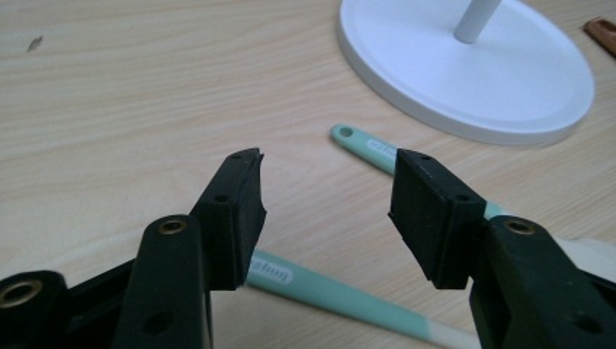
Of the spatula handle at [363, 141] and the point at [227, 242], which is a longer way from the camera? -> the spatula handle at [363, 141]
Find the real distance, not the image one, between the point at [227, 242] and the spatula handle at [363, 141]. Answer in millimetres. -> ~123 mm
Depth reading at the point at [199, 192] in millimetres? -> ~161 mm
What's the straight distance from the point at [199, 192] over to the point at [109, 189] in millimetres? -> ~43 mm
Which is further off, the point at [215, 189] or the point at [57, 191]? -> the point at [57, 191]
Estimate the camera's range to the point at [215, 301]. Answer in millimetres. -> ~135 mm
From the camera, how far is the point at [423, 249] in millimetres? -> ~90 mm
Tell me the distance between the camera and the point at [109, 189]. Answer in millimetres. -> ~155 mm
